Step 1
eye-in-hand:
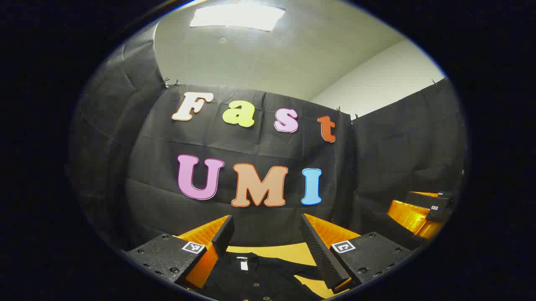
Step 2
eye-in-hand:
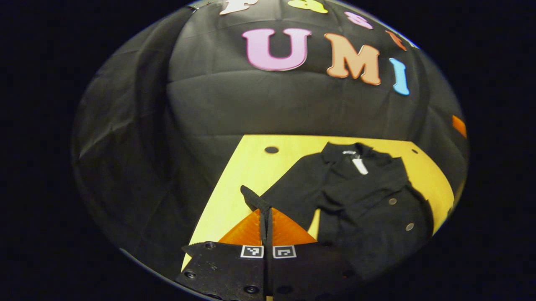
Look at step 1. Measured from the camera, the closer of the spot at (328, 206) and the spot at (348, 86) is the spot at (328, 206).
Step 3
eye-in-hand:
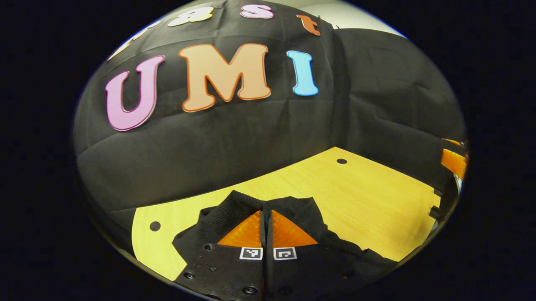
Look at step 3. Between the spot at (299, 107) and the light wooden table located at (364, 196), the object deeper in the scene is the spot at (299, 107).
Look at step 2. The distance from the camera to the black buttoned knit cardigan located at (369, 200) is 21.7 cm.
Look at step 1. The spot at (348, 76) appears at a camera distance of 142.6 cm.
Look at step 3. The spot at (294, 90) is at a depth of 49.5 cm.
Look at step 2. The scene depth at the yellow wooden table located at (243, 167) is 39.4 cm.
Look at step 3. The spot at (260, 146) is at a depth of 53.0 cm.
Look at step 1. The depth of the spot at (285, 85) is 211.8 cm.
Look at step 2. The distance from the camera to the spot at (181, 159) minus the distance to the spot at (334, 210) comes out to 37.8 cm.
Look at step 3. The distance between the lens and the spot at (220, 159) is 46.7 cm.
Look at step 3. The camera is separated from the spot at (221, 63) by 33.9 cm.
